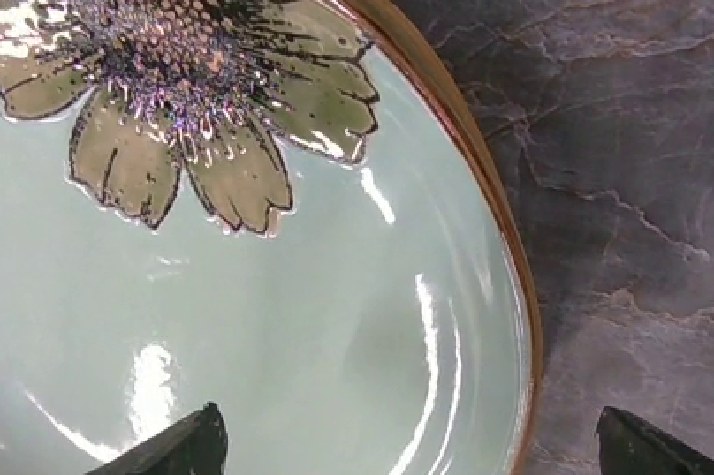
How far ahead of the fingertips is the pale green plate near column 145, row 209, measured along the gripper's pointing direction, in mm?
57
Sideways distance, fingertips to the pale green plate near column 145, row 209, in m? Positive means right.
-0.068
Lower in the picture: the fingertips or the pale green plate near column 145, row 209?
the fingertips
